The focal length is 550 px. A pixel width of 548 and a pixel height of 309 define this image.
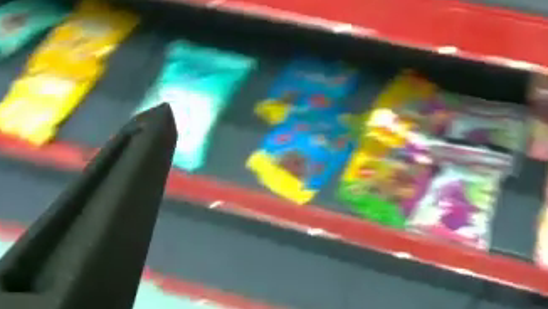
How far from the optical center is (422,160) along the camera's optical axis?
0.76 m

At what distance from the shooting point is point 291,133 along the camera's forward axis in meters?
0.79

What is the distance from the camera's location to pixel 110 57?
956 millimetres

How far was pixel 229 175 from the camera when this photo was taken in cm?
80.9

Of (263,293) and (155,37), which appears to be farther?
(263,293)

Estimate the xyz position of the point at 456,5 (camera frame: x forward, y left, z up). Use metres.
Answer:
(0.386, -0.134, 0.109)

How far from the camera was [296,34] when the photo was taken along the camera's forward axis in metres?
0.91

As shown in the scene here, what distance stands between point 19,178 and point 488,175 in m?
1.13

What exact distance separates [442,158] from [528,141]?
143 millimetres

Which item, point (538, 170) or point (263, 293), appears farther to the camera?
point (263, 293)

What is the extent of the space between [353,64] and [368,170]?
211 mm

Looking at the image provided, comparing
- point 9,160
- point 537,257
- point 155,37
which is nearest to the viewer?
point 537,257

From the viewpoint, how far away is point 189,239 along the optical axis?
116.7cm

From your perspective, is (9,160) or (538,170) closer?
(538,170)

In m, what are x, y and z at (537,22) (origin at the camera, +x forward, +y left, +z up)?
(0.370, -0.189, 0.094)

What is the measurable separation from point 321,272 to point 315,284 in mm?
26

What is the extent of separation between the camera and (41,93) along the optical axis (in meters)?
0.94

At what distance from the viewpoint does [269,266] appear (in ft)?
3.66

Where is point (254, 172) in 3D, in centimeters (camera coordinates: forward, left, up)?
(79.7, 2.4, -2.6)

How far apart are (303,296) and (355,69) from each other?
46.9cm

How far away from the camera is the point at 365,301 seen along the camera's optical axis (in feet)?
3.46

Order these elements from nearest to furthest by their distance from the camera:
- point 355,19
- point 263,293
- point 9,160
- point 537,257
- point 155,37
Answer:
point 355,19, point 537,257, point 155,37, point 263,293, point 9,160

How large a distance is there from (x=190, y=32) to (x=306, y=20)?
1.814ft
